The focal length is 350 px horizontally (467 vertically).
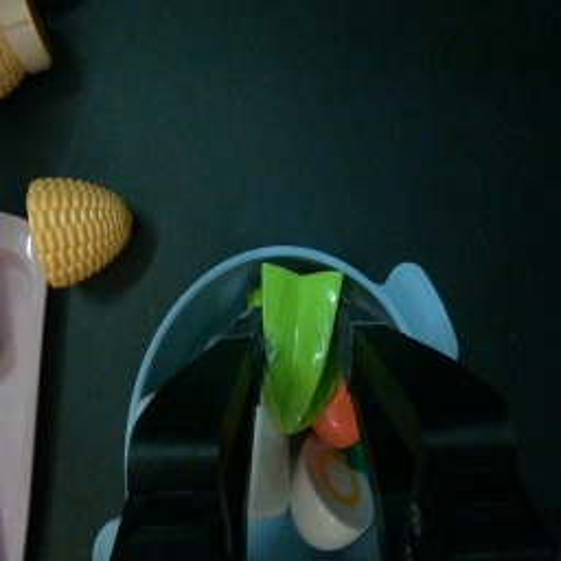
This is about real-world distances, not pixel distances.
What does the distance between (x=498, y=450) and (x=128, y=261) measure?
172 mm

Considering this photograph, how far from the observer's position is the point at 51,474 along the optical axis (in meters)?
0.178

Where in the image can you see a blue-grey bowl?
(417,318)

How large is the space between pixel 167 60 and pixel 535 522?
20.5 cm

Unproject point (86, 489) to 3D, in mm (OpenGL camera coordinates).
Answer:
(-103, -83, -179)

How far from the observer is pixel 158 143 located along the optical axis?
18.4 cm

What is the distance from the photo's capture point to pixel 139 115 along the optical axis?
0.184 metres

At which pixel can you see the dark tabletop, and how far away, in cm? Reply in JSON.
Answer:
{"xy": [261, 110], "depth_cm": 18.6}

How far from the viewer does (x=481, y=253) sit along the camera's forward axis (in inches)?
7.41

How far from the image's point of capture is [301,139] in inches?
7.32

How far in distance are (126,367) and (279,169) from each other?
4.45 inches

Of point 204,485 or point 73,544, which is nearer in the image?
point 204,485

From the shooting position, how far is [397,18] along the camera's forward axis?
0.191 meters

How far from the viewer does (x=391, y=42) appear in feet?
0.623

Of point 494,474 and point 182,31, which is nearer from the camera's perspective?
point 494,474

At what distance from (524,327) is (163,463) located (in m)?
0.198

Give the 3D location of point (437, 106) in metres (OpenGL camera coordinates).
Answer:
(0.086, 0.072, -0.189)

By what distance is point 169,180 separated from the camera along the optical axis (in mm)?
183
